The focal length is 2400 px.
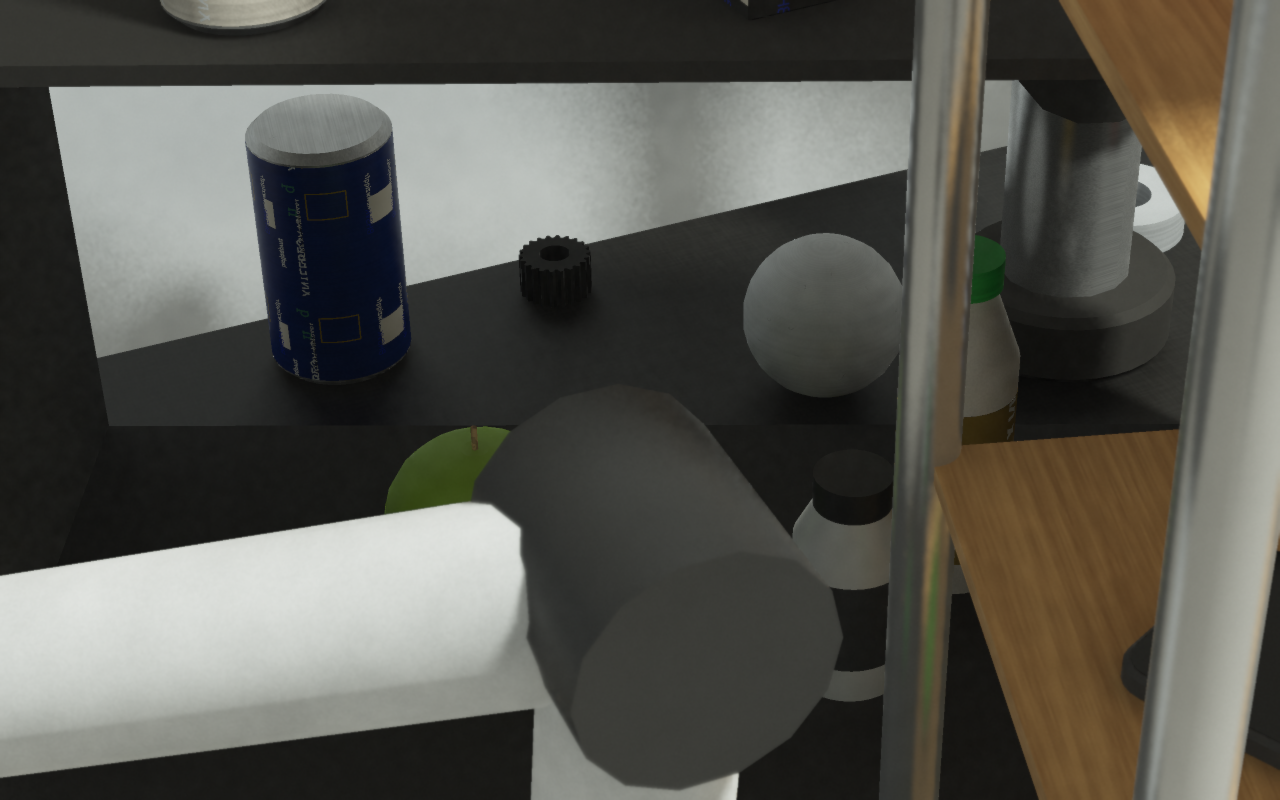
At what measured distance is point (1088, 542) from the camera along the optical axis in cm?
67.7

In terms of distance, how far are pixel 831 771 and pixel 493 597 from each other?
46.6 cm

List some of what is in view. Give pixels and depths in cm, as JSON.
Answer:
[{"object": "can", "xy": [329, 237], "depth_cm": 107.3}, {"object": "bottle", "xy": [852, 562], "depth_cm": 88.4}]

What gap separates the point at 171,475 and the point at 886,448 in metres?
0.31

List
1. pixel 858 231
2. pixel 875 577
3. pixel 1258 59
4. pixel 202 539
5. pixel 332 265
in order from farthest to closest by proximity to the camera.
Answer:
pixel 858 231
pixel 332 265
pixel 202 539
pixel 875 577
pixel 1258 59

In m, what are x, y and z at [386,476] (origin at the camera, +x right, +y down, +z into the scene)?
(-0.111, 0.033, 1.048)

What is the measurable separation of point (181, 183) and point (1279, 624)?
725 millimetres

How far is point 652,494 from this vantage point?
434 millimetres

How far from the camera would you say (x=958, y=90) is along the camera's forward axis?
63.9 cm

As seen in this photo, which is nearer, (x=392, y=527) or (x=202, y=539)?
(x=392, y=527)

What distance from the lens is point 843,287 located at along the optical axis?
3.469 ft

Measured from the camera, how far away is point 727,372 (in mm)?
1123

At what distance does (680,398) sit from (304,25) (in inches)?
16.12

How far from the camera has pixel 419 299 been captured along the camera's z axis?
1.18m

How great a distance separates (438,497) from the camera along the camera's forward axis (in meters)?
0.93

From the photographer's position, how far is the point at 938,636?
74.7 centimetres

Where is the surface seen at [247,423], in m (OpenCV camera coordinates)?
(-0.179, 0.011, 1.097)

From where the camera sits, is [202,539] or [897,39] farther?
[202,539]
